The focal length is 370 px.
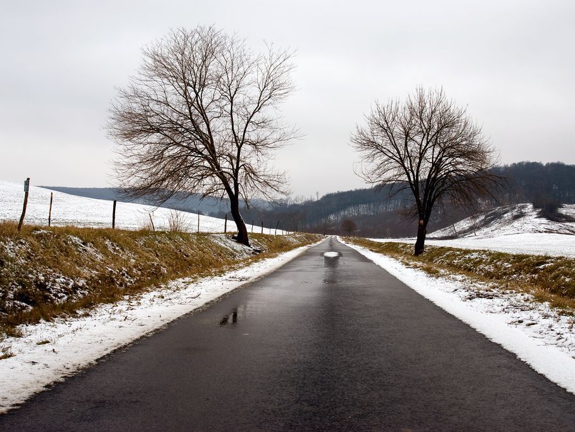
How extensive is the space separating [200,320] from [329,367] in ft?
9.98

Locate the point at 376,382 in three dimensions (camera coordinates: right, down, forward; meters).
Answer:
(0.86, 1.62, 3.60)

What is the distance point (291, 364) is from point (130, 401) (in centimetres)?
166

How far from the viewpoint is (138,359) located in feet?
14.2

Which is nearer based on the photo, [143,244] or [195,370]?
[195,370]

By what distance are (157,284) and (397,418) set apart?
8159 mm

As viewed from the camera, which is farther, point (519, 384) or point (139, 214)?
point (139, 214)

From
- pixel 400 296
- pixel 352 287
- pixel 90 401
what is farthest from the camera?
pixel 352 287

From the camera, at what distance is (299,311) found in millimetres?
7086

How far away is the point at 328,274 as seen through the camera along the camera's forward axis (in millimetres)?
13574

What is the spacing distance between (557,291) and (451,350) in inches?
269

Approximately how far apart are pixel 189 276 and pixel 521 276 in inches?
416

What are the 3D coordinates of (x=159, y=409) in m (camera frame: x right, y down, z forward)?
(-1.04, 1.57, 3.07)

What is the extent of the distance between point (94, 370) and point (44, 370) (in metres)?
0.50

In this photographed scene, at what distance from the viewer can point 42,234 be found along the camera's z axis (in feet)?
28.8

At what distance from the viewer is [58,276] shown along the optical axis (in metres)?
7.72

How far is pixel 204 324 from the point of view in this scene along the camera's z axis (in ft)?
19.9

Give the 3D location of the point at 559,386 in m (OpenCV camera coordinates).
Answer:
(2.62, 1.64, 3.50)

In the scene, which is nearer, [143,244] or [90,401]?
[90,401]

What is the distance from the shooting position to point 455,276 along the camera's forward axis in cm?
1232

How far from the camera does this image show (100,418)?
9.64 ft

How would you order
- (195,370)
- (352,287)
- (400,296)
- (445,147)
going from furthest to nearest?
(445,147), (352,287), (400,296), (195,370)

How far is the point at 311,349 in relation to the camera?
471 centimetres
